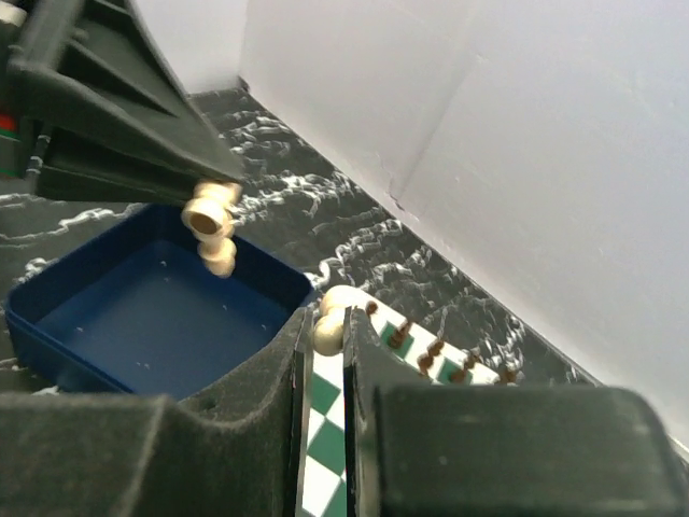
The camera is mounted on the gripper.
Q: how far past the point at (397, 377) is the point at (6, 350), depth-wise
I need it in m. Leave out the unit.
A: 0.283
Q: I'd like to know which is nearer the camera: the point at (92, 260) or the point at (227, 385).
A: point at (227, 385)
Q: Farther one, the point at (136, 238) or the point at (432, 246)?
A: point at (432, 246)
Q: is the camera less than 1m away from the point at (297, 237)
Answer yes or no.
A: yes
